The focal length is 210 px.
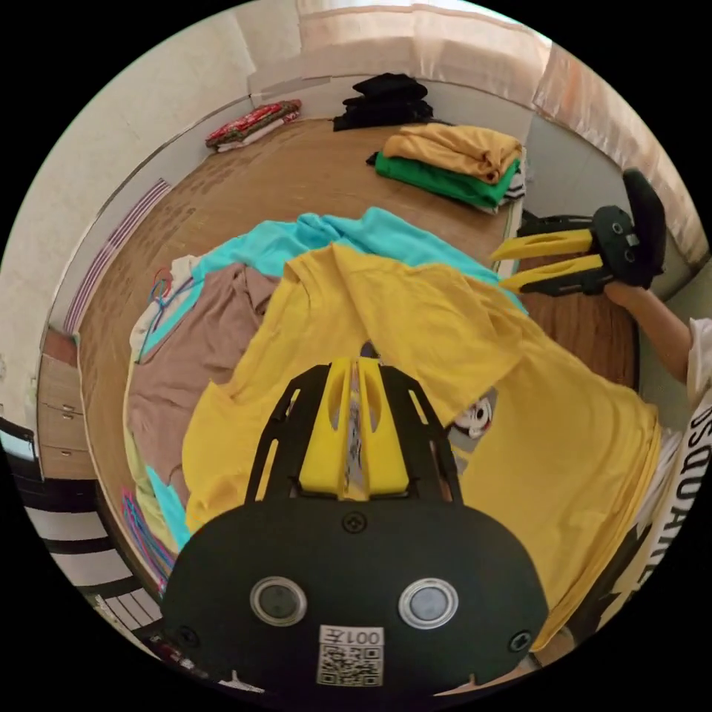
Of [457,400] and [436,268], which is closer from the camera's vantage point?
[457,400]

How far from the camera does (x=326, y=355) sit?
0.262 metres

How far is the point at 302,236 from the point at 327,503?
0.451 meters

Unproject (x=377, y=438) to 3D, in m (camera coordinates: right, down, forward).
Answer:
(0.006, 0.029, 0.075)

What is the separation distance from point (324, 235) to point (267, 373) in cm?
27.8

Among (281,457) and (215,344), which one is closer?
(281,457)

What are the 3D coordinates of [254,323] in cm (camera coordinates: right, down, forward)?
(-15.5, -5.4, 27.4)

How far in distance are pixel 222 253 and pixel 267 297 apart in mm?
247

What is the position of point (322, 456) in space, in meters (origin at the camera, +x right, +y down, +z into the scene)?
(-0.014, 0.034, 0.069)

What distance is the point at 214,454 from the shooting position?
8.26 inches

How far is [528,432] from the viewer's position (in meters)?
0.217

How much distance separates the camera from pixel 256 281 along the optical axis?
284 millimetres

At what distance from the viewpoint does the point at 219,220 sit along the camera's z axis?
0.488 metres

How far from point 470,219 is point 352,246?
30.1cm

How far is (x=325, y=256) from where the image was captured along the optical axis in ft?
0.916

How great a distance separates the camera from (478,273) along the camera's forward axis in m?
0.287

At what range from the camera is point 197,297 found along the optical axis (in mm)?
340

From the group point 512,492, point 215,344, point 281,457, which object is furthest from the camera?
point 215,344

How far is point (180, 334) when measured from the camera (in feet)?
1.059

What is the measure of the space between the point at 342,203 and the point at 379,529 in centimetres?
57.6

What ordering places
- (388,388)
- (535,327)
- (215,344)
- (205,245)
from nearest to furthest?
(388,388) → (535,327) → (215,344) → (205,245)

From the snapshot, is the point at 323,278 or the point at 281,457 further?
the point at 323,278

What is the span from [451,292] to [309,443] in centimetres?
26.4
